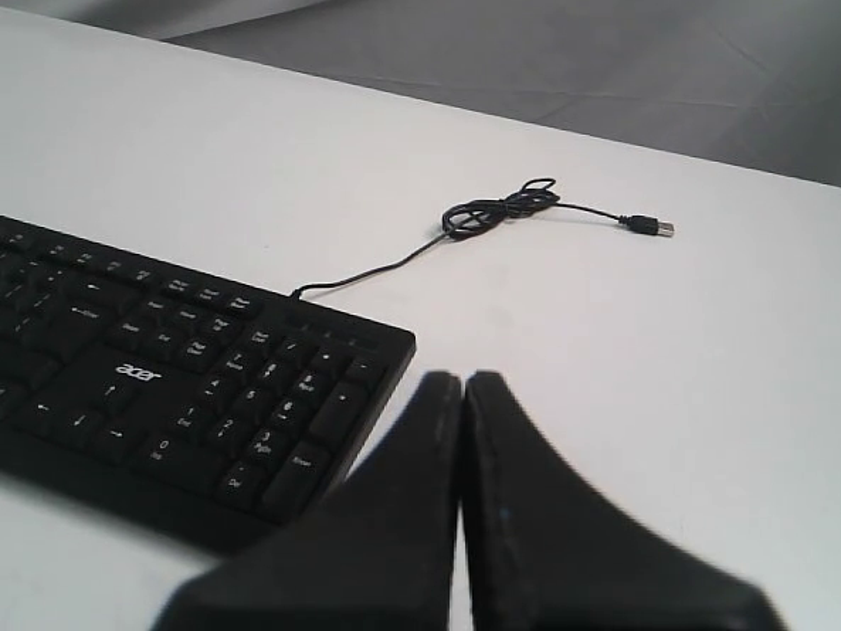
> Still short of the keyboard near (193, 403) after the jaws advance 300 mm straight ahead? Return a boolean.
false
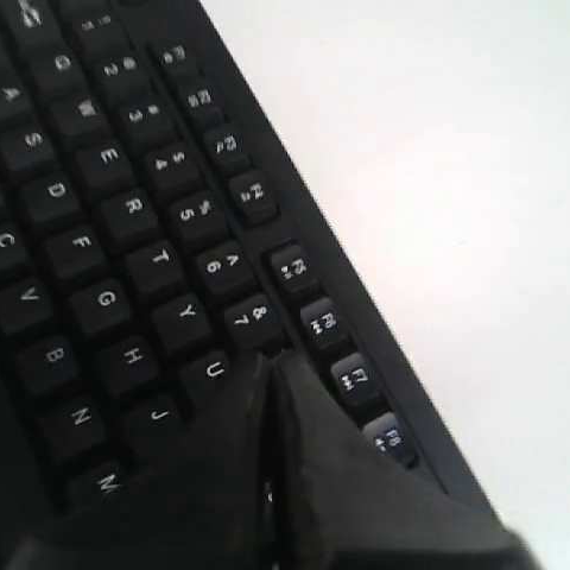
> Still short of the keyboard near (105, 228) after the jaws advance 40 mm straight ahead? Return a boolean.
true
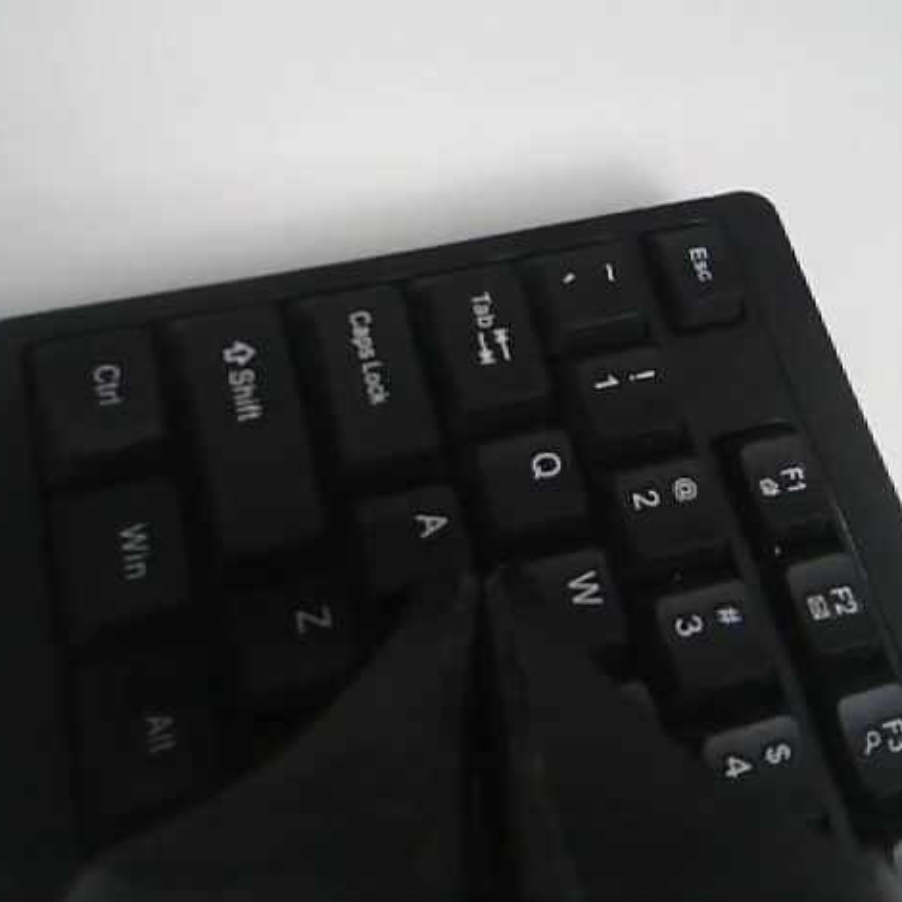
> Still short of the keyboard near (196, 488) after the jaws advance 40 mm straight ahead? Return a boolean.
false
